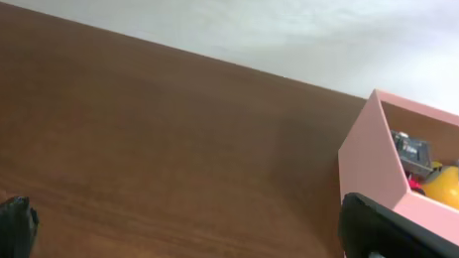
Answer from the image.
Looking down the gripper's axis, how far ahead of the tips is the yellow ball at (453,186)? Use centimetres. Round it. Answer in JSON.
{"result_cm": 17}

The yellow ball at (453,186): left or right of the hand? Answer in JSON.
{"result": "right"}

